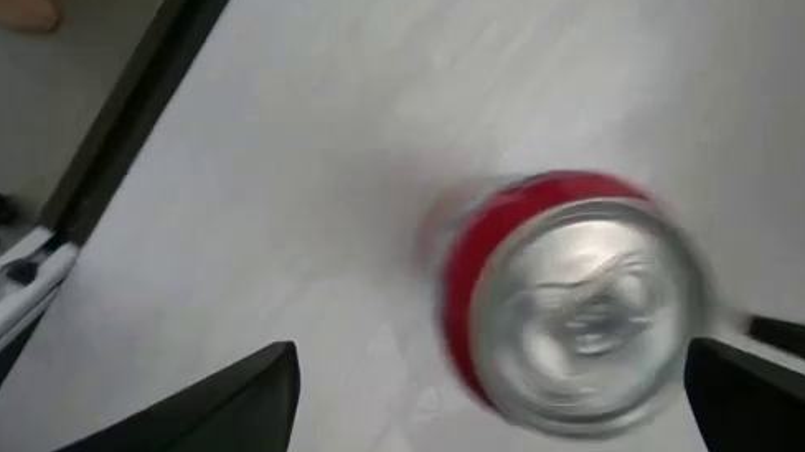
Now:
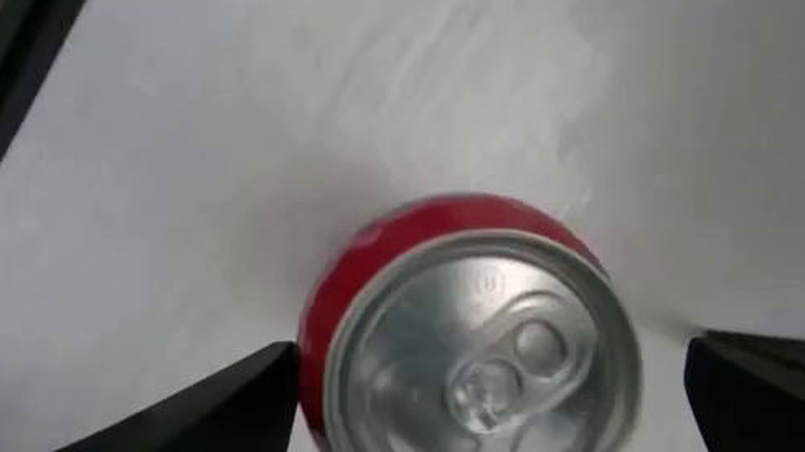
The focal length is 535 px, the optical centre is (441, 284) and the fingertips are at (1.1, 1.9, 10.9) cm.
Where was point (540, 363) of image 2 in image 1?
[633, 306]
